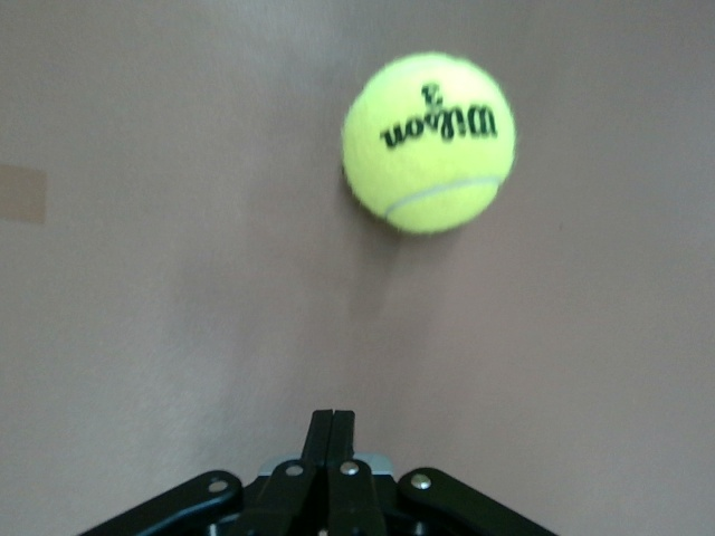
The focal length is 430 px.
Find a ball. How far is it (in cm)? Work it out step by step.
Location: (430, 133)
Opposite edges: (383, 218), (474, 64)
Apparent size = sqrt((474 - 383)**2 + (218 - 64)**2) = 179 px
Real size ~ 6.5 cm
Distance from the camera = focal length * real size / apparent size = 430 * 6.5 / 179 = 15.6 cm
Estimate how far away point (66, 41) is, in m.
0.177
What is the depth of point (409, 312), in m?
0.224
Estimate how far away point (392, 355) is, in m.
0.227
